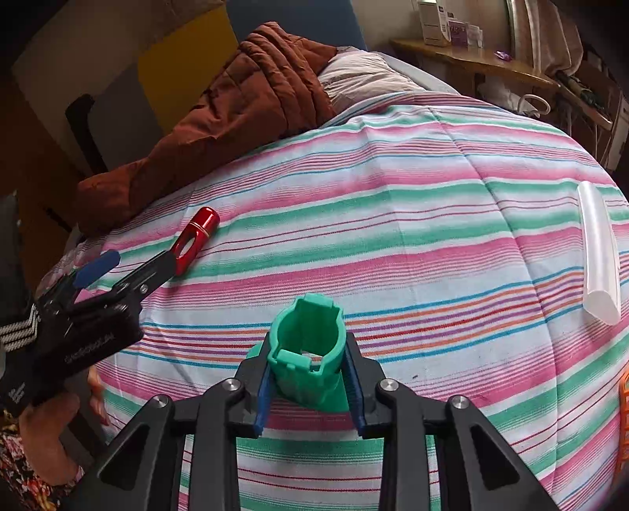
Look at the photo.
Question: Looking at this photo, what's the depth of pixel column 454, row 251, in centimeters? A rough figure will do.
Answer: 15 centimeters

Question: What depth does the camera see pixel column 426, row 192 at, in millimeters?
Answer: 180 millimeters

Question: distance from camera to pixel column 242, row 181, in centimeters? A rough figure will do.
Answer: 26 centimeters

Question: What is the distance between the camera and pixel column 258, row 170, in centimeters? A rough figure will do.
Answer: 26 centimeters

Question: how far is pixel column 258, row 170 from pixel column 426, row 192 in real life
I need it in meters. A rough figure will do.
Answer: 0.18 meters

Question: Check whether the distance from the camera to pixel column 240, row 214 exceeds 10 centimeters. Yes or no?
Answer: yes

